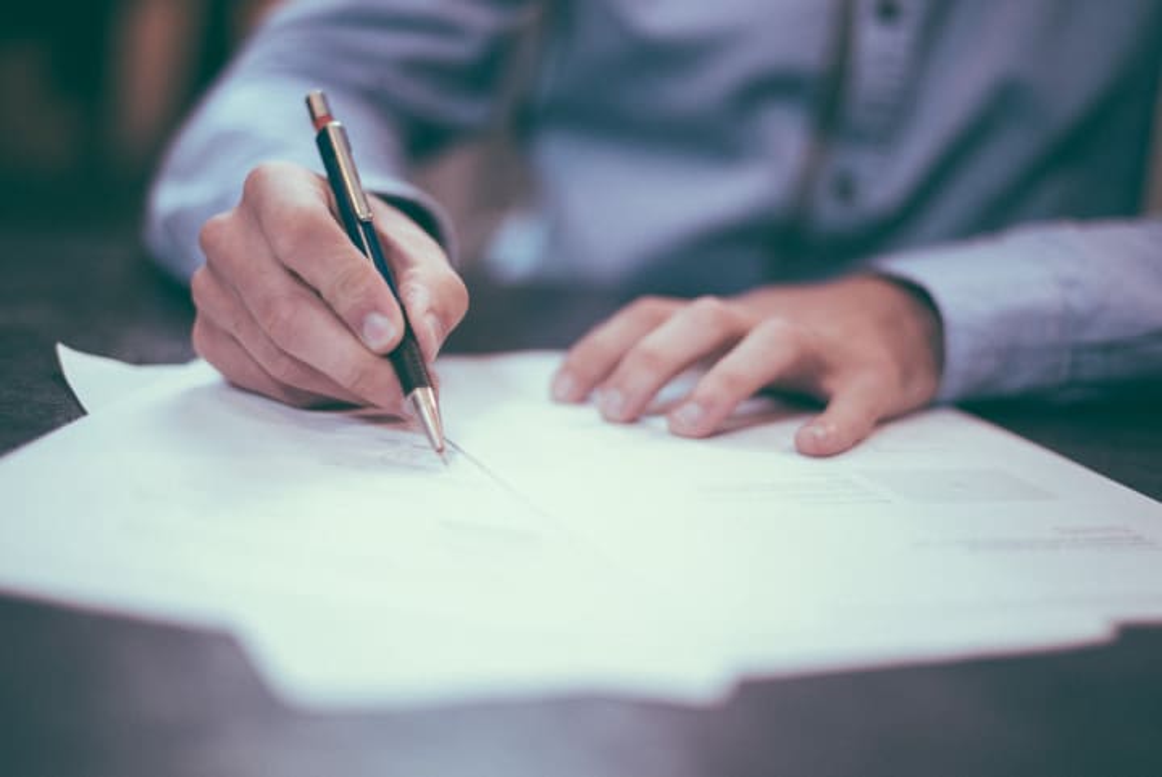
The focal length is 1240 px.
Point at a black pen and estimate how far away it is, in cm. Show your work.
Location: (375, 252)
Edge pixels: (317, 91), (443, 453)
Size in the image = √((443 - 317)² + (453 - 91)²) = 383 px
True size ≈ 13.0 cm
Depth = focal length × true size / size in the image = 1240 × 13.0 / 383 = 42.1 cm
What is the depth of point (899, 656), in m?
0.299
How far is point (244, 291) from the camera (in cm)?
41.6
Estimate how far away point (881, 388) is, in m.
0.461
